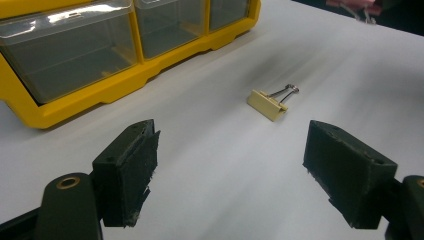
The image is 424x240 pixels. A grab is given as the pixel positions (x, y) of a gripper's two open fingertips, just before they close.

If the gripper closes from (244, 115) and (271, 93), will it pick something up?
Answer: Yes

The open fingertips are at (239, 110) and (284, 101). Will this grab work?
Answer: Yes

